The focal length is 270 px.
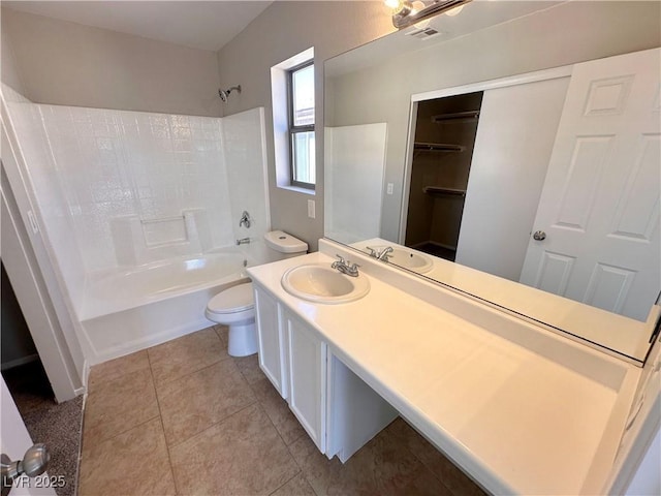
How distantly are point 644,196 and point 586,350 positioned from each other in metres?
0.45

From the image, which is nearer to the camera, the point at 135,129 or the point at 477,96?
the point at 477,96

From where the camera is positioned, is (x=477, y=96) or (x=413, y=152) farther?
(x=413, y=152)

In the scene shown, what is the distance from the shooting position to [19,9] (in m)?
1.86

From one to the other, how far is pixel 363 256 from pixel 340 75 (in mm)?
993

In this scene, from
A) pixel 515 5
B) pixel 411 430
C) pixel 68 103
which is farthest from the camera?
pixel 68 103

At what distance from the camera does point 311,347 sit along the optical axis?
3.66 feet

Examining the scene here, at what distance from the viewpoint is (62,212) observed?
82.6 inches

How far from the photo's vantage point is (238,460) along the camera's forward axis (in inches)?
52.0

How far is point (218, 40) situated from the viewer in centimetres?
237

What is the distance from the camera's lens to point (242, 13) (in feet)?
6.26

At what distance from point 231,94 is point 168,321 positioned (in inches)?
81.7

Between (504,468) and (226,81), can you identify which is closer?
(504,468)

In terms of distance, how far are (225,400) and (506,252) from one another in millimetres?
1680

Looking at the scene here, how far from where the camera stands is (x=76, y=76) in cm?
215

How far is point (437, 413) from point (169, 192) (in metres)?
2.92

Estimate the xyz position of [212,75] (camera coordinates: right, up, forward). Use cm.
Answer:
(-115, 168, 267)

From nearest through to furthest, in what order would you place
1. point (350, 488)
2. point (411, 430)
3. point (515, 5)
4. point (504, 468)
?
1. point (504, 468)
2. point (515, 5)
3. point (350, 488)
4. point (411, 430)

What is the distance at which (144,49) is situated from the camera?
7.66ft

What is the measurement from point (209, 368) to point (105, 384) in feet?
2.01

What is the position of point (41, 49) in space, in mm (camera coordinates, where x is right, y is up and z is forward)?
(-2103, 1449, 1997)

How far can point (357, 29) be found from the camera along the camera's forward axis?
4.32ft

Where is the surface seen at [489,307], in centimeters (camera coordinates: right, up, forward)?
(59, -22, 101)
